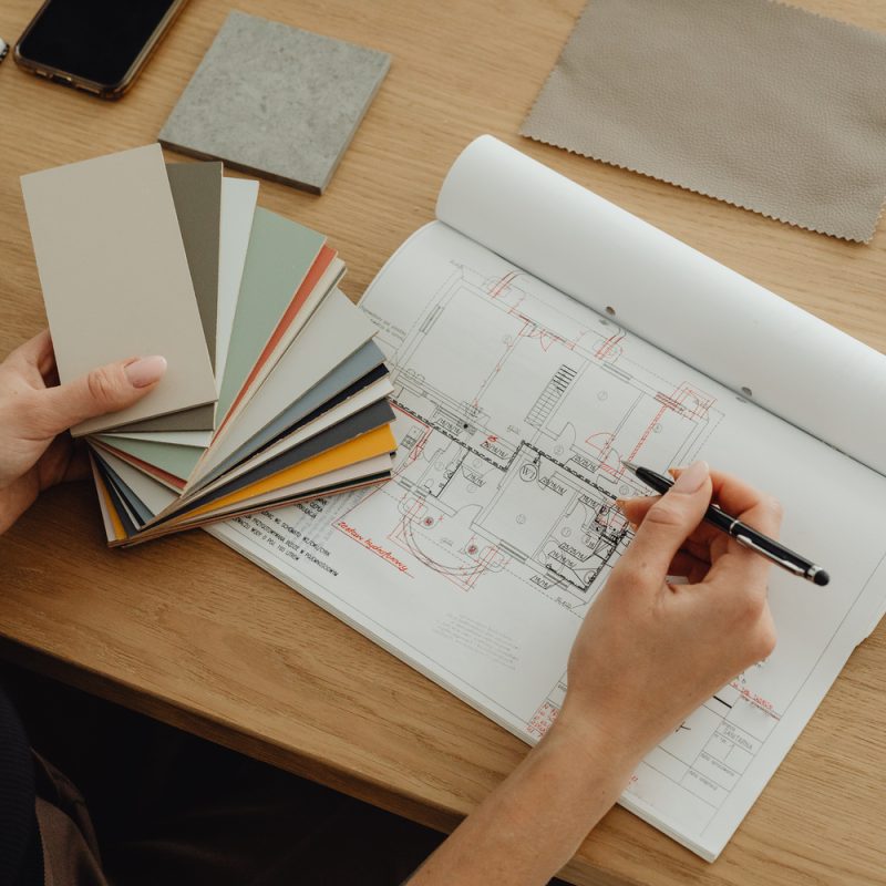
> What width must the gripper clear to close on the beige paint sample card at (119, 277)? No need to be exact.
Around 9 cm
> What width must the gripper clear to close on the square tile sample at (275, 101)? No need to be exact.
Around 11 cm
> I'd like to know the distance between the beige paint sample card at (119, 277) and the square tile sample at (275, 101). No need to be exact.
Around 20 cm
> Give the true size of the beige paint sample card at (119, 277) along its longest axis. No need to be exact.
Around 16 cm
> Looking at this photo, what's the depth of the square tile sample at (275, 101)? No need to be exact.
Around 96 cm
> Where along the depth axis is the beige paint sample card at (119, 277), counting from the camera? No need to be exact.
Around 84 cm
